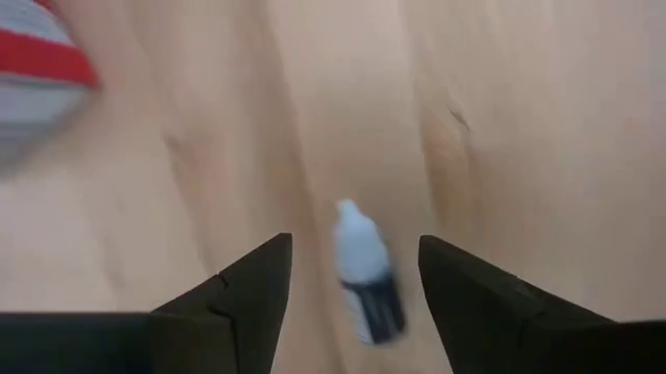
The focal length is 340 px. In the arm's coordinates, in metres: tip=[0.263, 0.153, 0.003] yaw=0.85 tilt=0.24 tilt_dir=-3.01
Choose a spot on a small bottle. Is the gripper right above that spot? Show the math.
Small bottle: at (366, 272)
Spot straight below the gripper: (364, 237)
Gap right in the picture ≈ 0.001 m
Gap up in the picture ≈ -0.012 m
Picture right, in the arm's axes = (cos(yaw), sin(yaw)) = (cos(0.85), sin(0.85)) = (0.660, 0.751)
Picture up, in the arm's axes = (-sin(yaw), cos(yaw)) = (-0.751, 0.660)
Move = gap right · picture right + gap up · picture up = 0.001 · (0.660, 0.751) + (-0.012) · (-0.751, 0.660) = (0.010, -0.007) m
Target = tip + move = (0.263, 0.153) + (0.010, -0.007) = (0.273, 0.146) m
Distance to move = √(0.010² + (-0.007)²) = 0.012 m
Lined up (within 0.02 m)? 0.012 < 0.02, so yes
